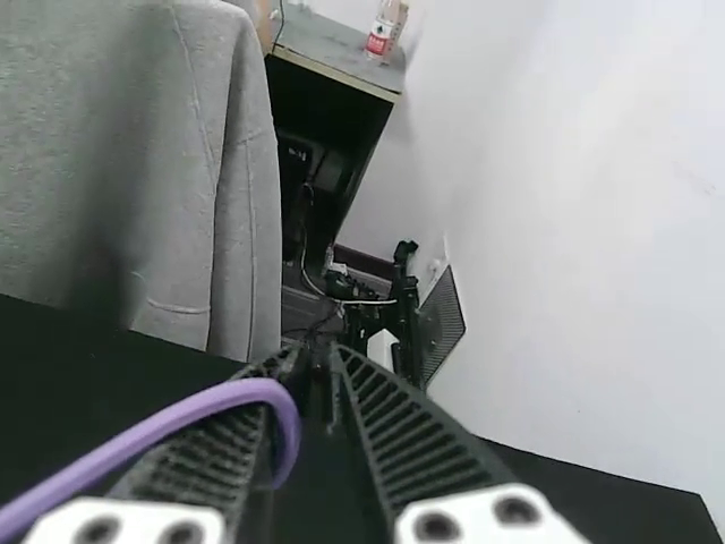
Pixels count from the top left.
Measure the point at (244,307) to the point at (236,66), straight line.
(a) 0.975 m
(b) 0.655 m
(c) 0.440 m
(d) 0.295 m
Answer:
(d)
How much farther into the scene does the point at (547,166) lie than the point at (189,36)?
(a) 1.256 m
(b) 0.613 m
Answer:
(b)
Camera-wise, the point at (504,285) or the point at (151,82), which is closer?
(a) the point at (151,82)
(b) the point at (504,285)
Answer:
(a)
From where this photo was taken, how far away is the point at (636,494)?
(a) 0.500 m
(b) 0.257 m
Answer:
(a)
Estimate the true distance between the point at (636,494) and the point at (547,166).
(a) 0.086 m
(b) 0.177 m
(c) 0.365 m
(d) 0.753 m
Answer:
(d)
Tell me how much more distant the point at (244,307) is than the point at (236,66).
(a) 0.073 m
(b) 0.149 m
Answer:
(b)
Next, the distance between the point at (189,36) and the point at (151,82).
(a) 0.060 m
(b) 0.021 m
(c) 0.036 m
(d) 0.013 m
Answer:
(a)
